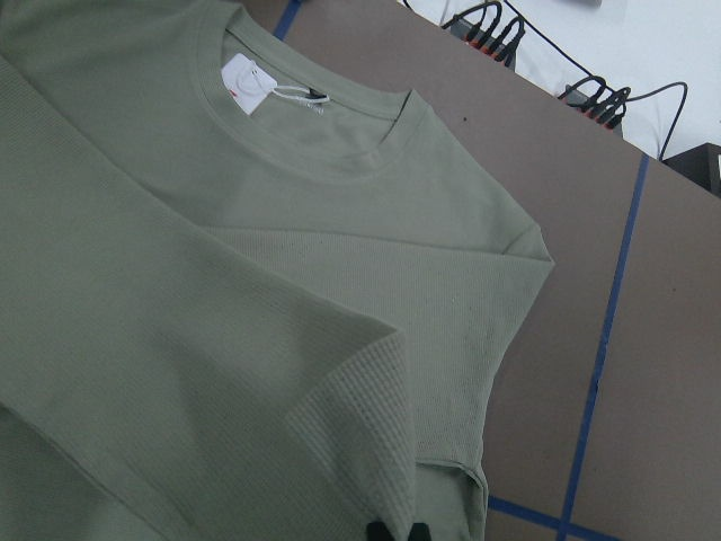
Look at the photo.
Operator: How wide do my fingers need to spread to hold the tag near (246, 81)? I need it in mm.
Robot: 41
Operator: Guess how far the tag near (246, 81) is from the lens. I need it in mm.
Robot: 428
